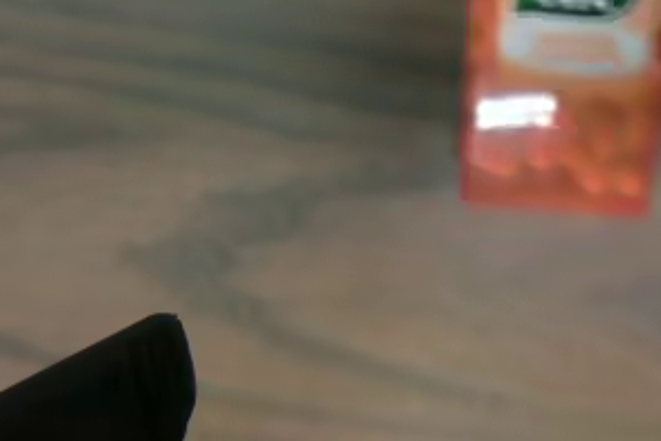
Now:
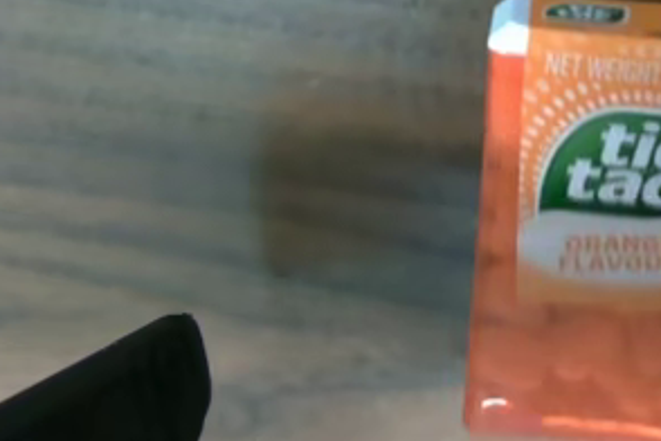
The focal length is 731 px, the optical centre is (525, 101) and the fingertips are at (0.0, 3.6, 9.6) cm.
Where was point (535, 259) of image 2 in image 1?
[512, 50]
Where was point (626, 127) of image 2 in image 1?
out of view
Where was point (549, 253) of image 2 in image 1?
[523, 45]
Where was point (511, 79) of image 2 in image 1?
out of view
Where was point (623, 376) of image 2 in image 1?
[577, 143]
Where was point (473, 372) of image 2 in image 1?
[464, 146]
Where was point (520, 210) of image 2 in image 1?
[497, 11]
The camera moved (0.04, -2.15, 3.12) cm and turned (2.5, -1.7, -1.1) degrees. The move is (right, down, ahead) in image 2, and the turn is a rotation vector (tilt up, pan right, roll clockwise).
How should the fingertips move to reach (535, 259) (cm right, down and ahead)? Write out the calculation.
Same point in image 1: (512, 50)
Lens distortion: small
Without the rotation = (512, 50) rotated by (-2.5, 1.7, 1.1) degrees = (534, 82)
Shift in y = 82 − 259 = -177 px
Pixels from centre = 82 − 101 = -19 px
Depth = (focal length × move down − pixels from centre × move ahead) ÷ shift = (731 × (-2.15) − (-19) × 3.12) ÷ (-177) = (-1571.65 − (-59.28)) ÷ (-177) = -1512.37 ÷ (-177) = 8.5 cm
Right of the camera = (x − centre x) × depth ÷ focal length = (535 − 525) × 8.5 ÷ 731 = 0.1 cm
Down from the camera = (y − centre y) × depth ÷ focal length = (259 − 101) × 8.5 ÷ 731 = 1.8 cm
From the fingertips = (right, down, depth) − fingertips = (0.1, 1.8, 8.5) − (0.0, 3.6, 9.6) = (0.1, -1.8, -1.1) cm
Between the fingers? no
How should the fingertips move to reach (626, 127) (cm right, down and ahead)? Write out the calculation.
Same point in image 1: out of view, so can't triangulate
Depth by eye ≈ 7.9 cm
Right of the camera = (x − centre x) × depth ÷ focal length = (626 − 525) × 7.9 ÷ 731 = 1.1 cm
Down from the camera = (y − centre y) × depth ÷ focal length = (127 − 101) × 7.9 ÷ 731 = 0.3 cm
From the fingertips = (right, down, depth) − fingertips = (1.1, 0.3, 7.9) − (0.0, 3.6, 9.6) = (1.1, -3.3, -1.7) cm
Between the fingers? no
